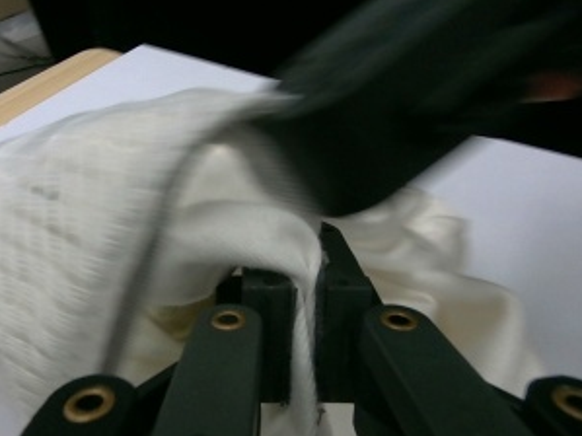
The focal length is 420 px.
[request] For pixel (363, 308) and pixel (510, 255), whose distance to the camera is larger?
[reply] pixel (510, 255)
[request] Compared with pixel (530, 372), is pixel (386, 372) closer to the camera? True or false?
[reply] True
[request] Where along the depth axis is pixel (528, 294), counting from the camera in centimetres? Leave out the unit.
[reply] 28.6
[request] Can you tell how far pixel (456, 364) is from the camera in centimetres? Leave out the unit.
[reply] 6.5
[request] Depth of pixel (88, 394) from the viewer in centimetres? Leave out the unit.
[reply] 5.7
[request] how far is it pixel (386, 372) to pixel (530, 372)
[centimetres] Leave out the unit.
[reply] 19.7
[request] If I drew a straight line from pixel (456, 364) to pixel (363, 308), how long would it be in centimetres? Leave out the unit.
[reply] 2.0
